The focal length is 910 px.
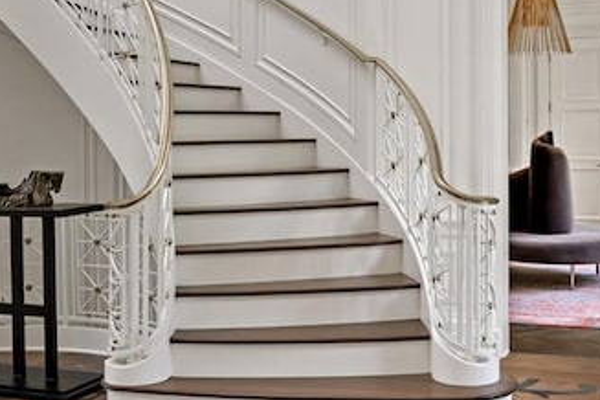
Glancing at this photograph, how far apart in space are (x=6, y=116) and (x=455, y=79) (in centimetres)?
288

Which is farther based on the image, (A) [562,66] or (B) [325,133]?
(A) [562,66]

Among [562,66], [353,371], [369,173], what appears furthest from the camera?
[562,66]

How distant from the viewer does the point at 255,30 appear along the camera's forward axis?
6.01 metres

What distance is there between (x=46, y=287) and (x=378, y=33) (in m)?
2.27

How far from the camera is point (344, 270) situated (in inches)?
184

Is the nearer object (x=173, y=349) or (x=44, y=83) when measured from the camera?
(x=173, y=349)

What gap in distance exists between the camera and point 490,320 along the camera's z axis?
401cm

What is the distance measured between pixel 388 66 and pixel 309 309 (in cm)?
140

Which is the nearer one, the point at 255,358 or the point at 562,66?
the point at 255,358

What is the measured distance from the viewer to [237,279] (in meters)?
4.57

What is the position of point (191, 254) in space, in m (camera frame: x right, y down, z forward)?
(-0.53, 0.26, 4.55)

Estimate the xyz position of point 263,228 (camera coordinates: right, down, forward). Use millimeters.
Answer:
(-190, 148, 4854)

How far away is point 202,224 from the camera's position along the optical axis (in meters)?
4.78

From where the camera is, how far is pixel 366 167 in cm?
540

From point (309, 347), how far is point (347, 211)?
108cm

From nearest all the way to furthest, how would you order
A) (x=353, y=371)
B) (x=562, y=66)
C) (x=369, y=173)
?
1. (x=353, y=371)
2. (x=369, y=173)
3. (x=562, y=66)

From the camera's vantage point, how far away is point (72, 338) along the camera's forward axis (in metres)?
5.63

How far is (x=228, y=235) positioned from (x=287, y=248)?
1.25 ft

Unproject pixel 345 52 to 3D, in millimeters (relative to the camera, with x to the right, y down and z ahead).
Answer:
(285, -917, 5589)

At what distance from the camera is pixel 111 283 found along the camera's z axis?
4071 mm

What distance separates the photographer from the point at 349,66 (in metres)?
5.56

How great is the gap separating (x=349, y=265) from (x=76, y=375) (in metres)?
1.48
